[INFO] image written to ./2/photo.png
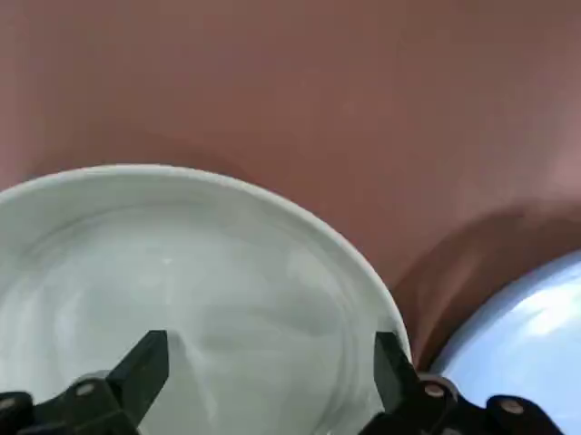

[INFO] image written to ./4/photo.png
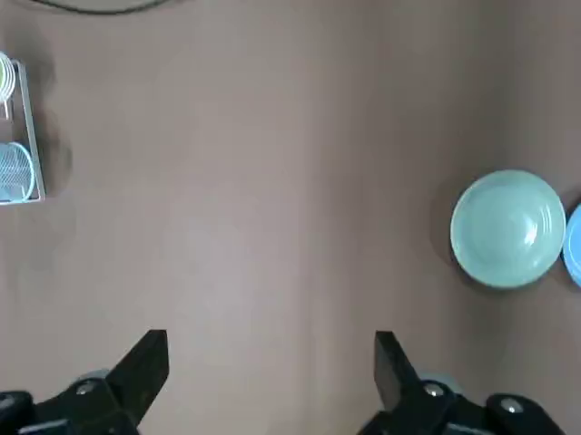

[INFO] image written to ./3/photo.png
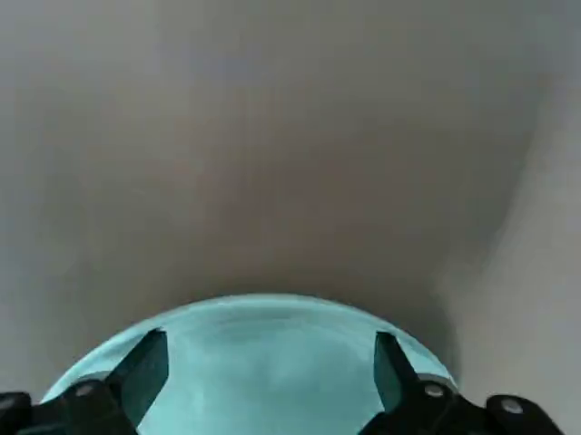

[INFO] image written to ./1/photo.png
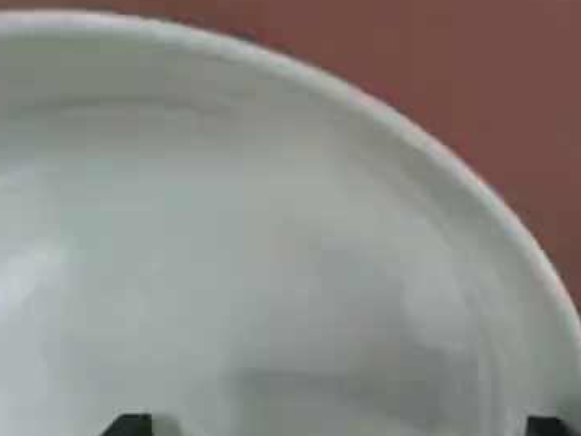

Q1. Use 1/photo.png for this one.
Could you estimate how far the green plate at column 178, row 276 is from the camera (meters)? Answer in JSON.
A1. {"result_m": 0.143}

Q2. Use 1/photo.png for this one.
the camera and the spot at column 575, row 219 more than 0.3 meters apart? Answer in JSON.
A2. {"result": false}

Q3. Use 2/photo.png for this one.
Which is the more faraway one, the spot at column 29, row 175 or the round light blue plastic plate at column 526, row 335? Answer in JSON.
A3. {"result": "round light blue plastic plate at column 526, row 335"}

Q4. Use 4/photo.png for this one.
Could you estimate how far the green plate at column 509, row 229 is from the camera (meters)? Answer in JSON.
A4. {"result_m": 0.566}

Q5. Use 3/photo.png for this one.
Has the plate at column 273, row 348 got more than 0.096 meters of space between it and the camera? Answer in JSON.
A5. {"result": true}

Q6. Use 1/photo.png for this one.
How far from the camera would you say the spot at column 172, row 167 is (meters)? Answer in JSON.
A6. {"result_m": 0.135}

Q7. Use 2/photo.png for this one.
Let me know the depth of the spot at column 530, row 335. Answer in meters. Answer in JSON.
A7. {"result_m": 0.165}

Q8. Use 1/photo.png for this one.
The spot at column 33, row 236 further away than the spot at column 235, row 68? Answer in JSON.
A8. {"result": true}

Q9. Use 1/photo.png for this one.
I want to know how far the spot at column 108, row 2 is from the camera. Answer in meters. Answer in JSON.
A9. {"result_m": 0.125}

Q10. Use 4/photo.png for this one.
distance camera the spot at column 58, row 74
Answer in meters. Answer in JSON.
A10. {"result_m": 0.586}

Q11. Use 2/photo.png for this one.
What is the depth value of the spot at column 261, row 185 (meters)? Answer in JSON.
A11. {"result_m": 0.138}

